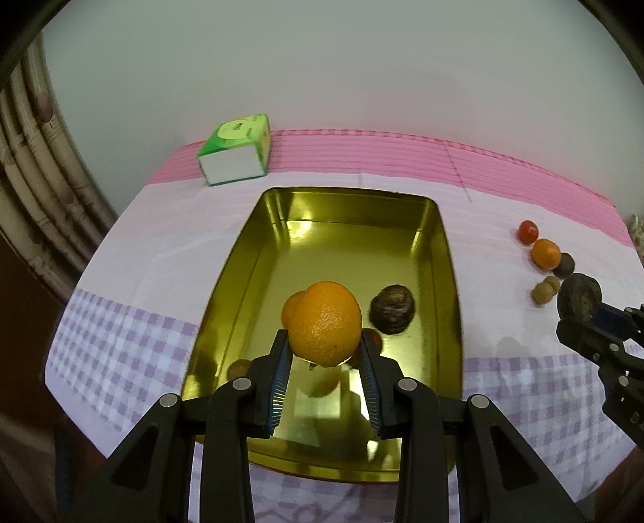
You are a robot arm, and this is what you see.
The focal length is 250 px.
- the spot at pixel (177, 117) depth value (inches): 16.4
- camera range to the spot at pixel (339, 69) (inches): 12.6
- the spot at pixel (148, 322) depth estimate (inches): 8.3
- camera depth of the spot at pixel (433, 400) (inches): 2.7
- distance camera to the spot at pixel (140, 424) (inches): 2.0
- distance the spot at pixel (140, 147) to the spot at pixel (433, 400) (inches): 30.9
